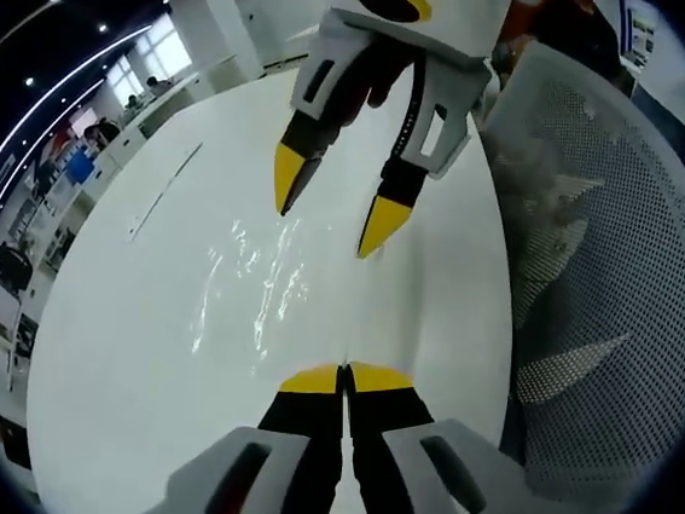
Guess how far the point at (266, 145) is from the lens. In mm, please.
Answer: 415 millimetres
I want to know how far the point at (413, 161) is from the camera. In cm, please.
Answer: 13.0 centimetres
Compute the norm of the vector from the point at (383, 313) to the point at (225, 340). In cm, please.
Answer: 15.5 centimetres
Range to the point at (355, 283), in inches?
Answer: 9.0 inches
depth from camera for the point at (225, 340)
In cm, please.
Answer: 22.6 centimetres
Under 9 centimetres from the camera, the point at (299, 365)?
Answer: no
